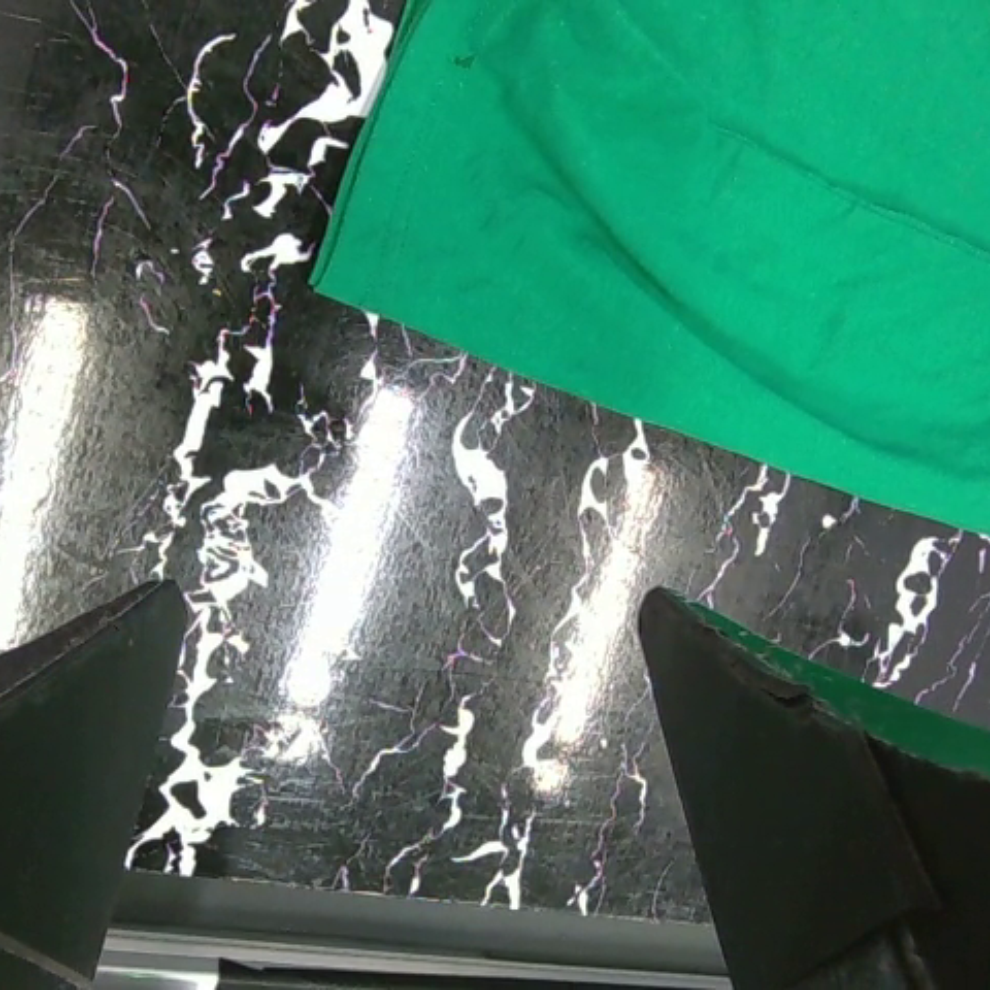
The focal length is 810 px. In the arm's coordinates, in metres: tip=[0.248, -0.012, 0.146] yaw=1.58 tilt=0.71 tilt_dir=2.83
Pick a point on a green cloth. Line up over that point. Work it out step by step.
Green cloth: at (774, 227)
Where the gripper would land: (311, 482)
Gap right in the image ≈ 0.174 m
Gap up in the image ≈ 0.092 m
Image right, in the arm's axes = (cos(yaw), sin(yaw)) = (cos(1.58), sin(1.58)) = (-0.009, 1.000)
Image up, in the arm's axes = (-sin(yaw), cos(yaw)) = (-1.000, -0.009)
Move = gap right * image right + gap up * image up = 0.174 * (-0.009, 1.000) + 0.092 * (-1.000, -0.009) = (-0.094, 0.173) m
New position = tip + move = (0.248, -0.012) + (-0.094, 0.173) = (0.154, 0.161) m
Distance to move = sqrt((-0.094)^2 + 0.173^2) = 0.197 m
Lined up before moving (within 0.02 m)? 0.197 >= 0.02, so no
